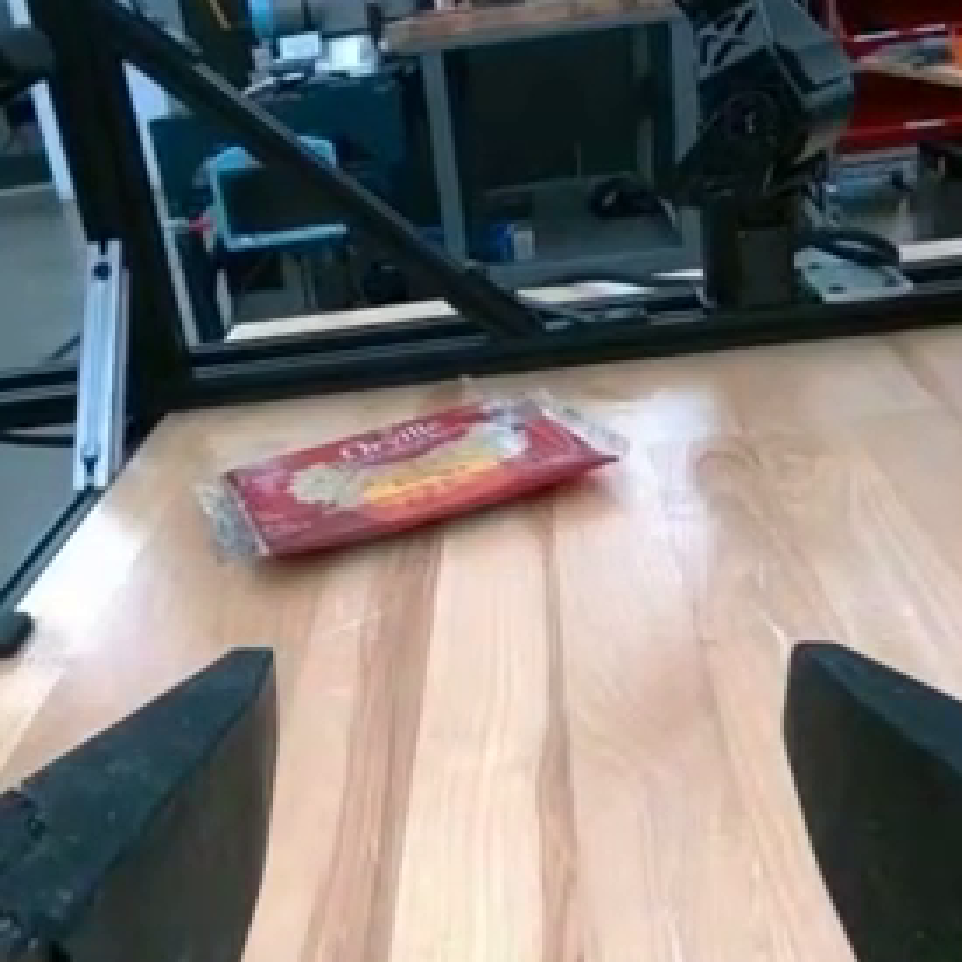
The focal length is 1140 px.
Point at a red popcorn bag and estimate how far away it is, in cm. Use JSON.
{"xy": [407, 474], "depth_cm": 50.0}
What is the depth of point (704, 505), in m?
0.466
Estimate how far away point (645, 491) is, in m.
0.489
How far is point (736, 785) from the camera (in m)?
0.310
